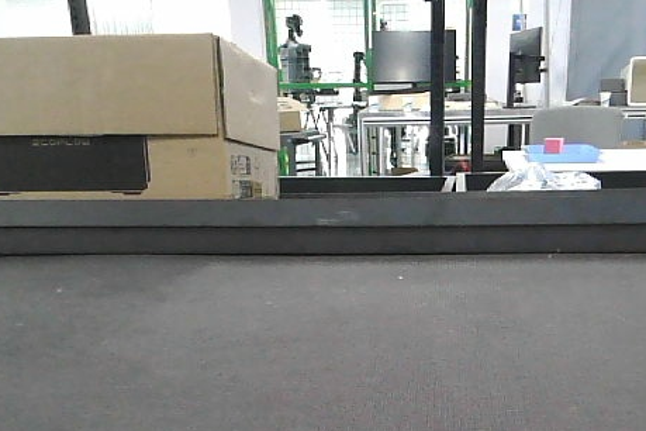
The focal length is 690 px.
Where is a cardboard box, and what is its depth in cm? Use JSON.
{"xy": [71, 117], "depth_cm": 96.3}
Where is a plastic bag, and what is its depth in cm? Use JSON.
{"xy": [534, 178], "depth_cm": 170.1}
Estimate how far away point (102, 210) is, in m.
0.971
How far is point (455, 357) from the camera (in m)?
0.623
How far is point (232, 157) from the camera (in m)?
1.000
